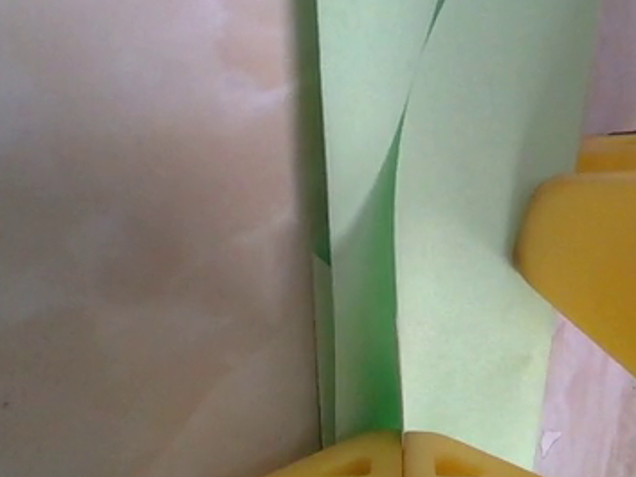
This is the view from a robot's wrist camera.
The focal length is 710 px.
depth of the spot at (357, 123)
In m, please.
~0.084 m.
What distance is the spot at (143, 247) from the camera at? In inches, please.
~2.7 in.
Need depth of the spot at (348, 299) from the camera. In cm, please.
~9.0 cm.
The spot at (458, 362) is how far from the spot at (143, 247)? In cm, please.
~5.2 cm.
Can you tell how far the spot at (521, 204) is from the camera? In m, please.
~0.104 m.
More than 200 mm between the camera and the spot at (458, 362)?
No.
